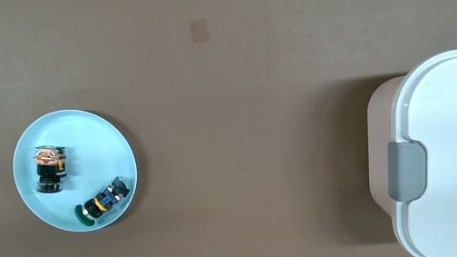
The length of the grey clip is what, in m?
0.065
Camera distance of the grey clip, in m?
0.371
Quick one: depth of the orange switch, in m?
0.503
